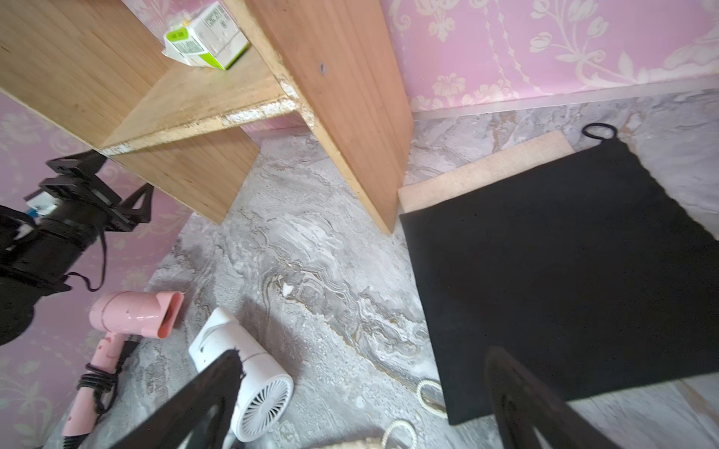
Projected onto the approach axis, the distance from the fingertips to the black cloth pouch comes to 129 mm.
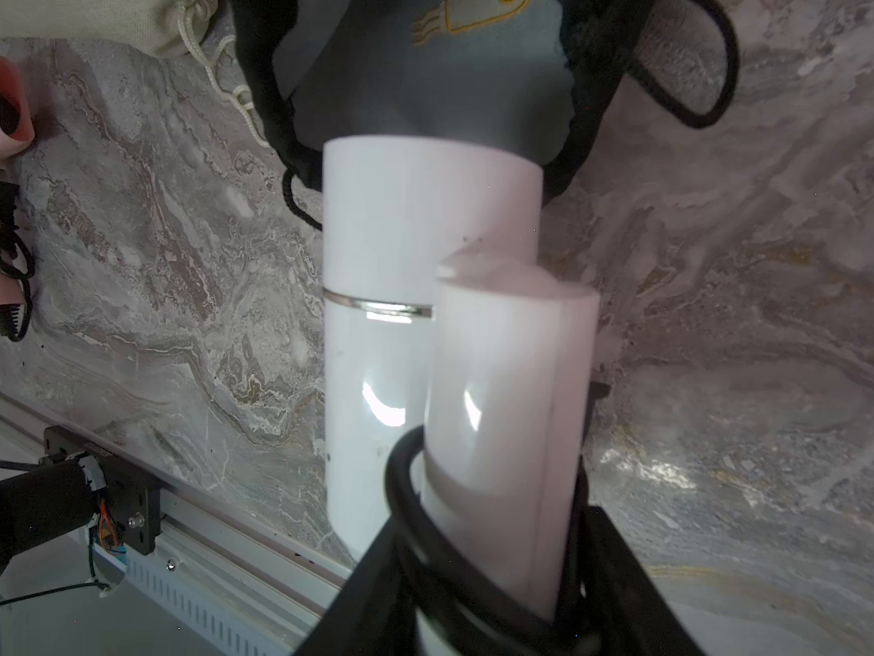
Projected onto the approach axis, the distance from the fingertips to the beige pouch comes to 216 mm.
